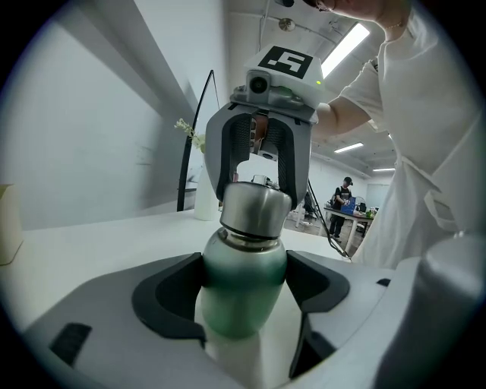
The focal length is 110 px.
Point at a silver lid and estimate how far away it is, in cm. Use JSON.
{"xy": [255, 210], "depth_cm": 7.8}
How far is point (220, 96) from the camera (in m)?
1.686
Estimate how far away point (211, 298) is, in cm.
8.0
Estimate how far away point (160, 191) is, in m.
0.842
